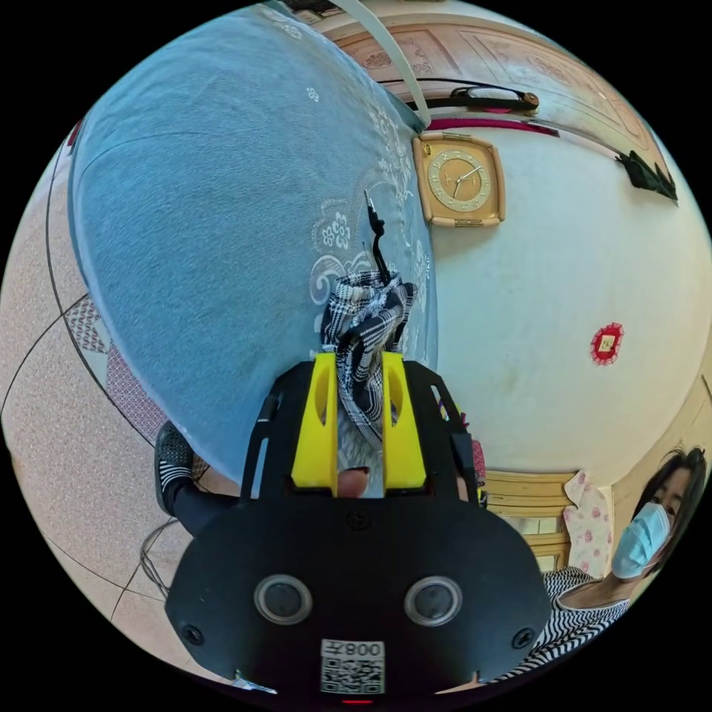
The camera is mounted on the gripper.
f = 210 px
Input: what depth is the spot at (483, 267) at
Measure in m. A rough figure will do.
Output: The depth of the spot at (483, 267) is 1.14 m.
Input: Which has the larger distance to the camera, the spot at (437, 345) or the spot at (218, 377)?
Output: Of the spot at (437, 345) and the spot at (218, 377), the one with the larger depth is the spot at (437, 345).
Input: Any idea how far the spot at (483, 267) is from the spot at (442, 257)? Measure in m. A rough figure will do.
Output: The spot at (442, 257) lies at a distance from the spot at (483, 267) of about 0.29 m.
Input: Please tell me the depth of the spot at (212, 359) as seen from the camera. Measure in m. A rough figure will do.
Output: In camera coordinates, the spot at (212, 359) has a depth of 0.14 m.
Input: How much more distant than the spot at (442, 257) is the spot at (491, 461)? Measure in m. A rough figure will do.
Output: Seen from the camera, the spot at (491, 461) lies further off than the spot at (442, 257) by about 0.86 m.
